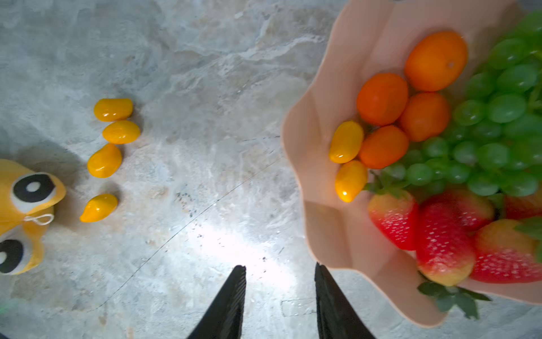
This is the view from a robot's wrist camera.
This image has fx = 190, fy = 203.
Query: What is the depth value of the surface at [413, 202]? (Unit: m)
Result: roughly 0.159 meters
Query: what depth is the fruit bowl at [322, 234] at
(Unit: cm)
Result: roughly 16.2 centimeters
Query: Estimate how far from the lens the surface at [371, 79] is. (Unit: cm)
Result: roughly 16.8 centimeters
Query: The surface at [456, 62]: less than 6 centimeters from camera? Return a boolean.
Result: false
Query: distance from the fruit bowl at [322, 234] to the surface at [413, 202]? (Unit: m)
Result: roughly 0.079 meters
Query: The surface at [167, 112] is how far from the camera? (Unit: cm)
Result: roughly 22.2 centimeters
